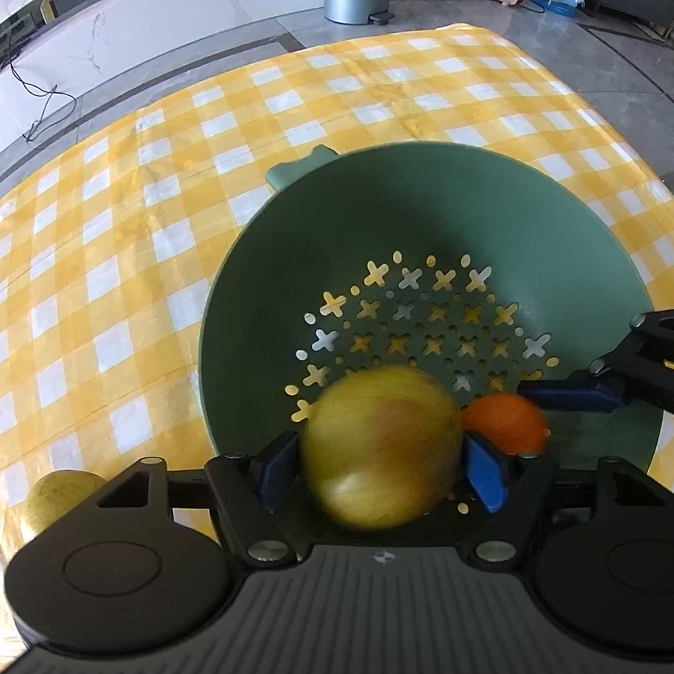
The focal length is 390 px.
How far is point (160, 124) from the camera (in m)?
0.274
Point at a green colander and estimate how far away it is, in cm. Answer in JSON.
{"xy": [330, 249], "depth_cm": 19.7}
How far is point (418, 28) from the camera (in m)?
1.067
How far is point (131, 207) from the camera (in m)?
0.242
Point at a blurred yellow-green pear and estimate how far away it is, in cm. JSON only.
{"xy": [382, 446], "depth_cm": 11.5}
